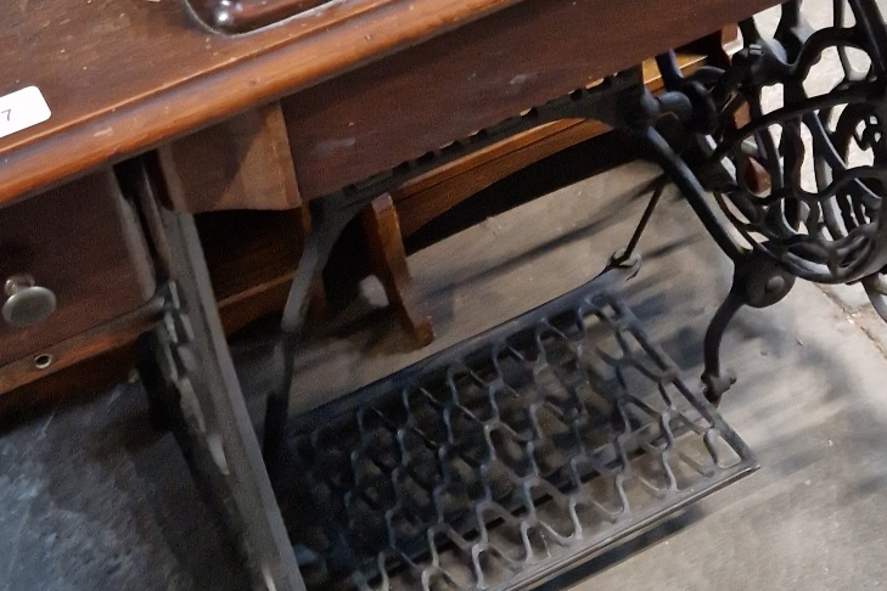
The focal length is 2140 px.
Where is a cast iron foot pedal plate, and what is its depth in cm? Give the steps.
Position in the image: (501, 461)
Edges: (293, 535), (695, 397)
Span in pixels = √((695 − 293)² + (535 − 397)²) = 425 px
Real span ≈ 33.1 cm
Distance = focal length × real span / span in pixels = 2140 × 33.1 / 425 = 166.7 cm
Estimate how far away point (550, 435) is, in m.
1.71
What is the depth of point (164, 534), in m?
1.71
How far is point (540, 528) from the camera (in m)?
1.62
